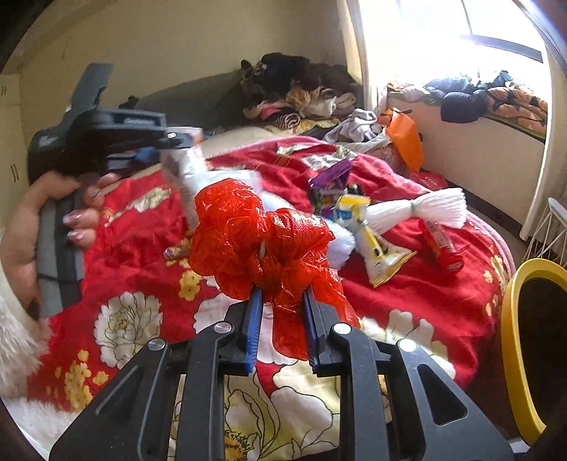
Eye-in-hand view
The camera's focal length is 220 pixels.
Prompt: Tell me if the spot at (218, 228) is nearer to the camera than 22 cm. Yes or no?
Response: yes

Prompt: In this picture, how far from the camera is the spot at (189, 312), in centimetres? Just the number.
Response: 20.4

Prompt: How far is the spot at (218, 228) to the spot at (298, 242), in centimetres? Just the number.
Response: 4.2

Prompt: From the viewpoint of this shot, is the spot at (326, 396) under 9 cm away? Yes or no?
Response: no

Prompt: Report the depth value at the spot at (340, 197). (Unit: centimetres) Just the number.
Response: 24.1

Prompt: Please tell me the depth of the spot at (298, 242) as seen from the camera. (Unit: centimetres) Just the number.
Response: 11.0

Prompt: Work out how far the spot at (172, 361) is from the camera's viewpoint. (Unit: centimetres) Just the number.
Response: 5.9

